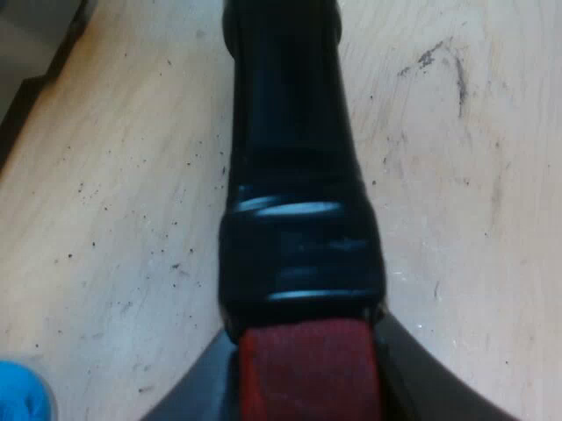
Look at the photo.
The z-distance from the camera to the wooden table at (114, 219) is 25 cm.
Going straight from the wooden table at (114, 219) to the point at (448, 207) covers 16 cm.
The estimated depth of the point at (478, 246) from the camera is 24 cm.
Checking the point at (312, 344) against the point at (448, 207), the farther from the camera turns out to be the point at (448, 207).
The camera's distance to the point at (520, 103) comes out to 27 cm.
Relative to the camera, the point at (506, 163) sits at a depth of 26 cm.
